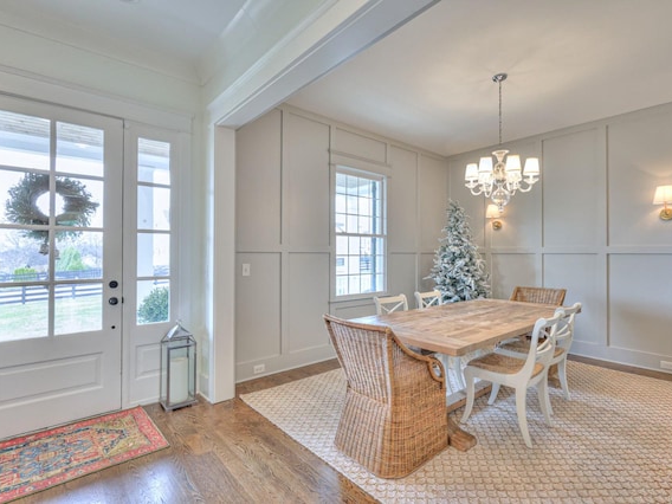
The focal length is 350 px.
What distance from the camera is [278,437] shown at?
8.18 ft

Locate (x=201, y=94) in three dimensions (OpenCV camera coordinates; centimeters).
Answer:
(-125, -148, 325)

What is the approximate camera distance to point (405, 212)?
5.22 meters

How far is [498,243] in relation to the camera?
5253 millimetres

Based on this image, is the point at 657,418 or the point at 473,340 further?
the point at 657,418

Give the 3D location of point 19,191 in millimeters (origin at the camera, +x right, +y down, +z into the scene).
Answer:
(-2240, -431, 2465)

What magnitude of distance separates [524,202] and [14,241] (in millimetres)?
5585

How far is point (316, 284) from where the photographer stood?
4177mm

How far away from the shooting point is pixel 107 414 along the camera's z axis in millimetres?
2776

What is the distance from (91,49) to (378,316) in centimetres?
310

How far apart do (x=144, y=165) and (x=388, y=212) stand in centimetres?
312

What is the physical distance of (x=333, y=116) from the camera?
4.19m

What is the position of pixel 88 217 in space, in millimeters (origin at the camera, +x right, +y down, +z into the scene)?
(-1936, -272, 2718)

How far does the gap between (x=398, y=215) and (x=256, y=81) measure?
309cm

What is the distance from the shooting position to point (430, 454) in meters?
2.19

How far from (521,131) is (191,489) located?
5.21m

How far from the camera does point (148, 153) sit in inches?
118

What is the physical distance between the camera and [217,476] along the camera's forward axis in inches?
81.2

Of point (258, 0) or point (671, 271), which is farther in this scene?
point (671, 271)

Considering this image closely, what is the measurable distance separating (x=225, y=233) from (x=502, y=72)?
113 inches

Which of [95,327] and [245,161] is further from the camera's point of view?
[245,161]

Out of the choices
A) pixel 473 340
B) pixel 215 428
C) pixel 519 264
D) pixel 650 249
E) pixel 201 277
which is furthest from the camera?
pixel 519 264

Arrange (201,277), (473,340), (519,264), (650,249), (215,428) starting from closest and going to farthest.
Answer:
(473,340)
(215,428)
(201,277)
(650,249)
(519,264)
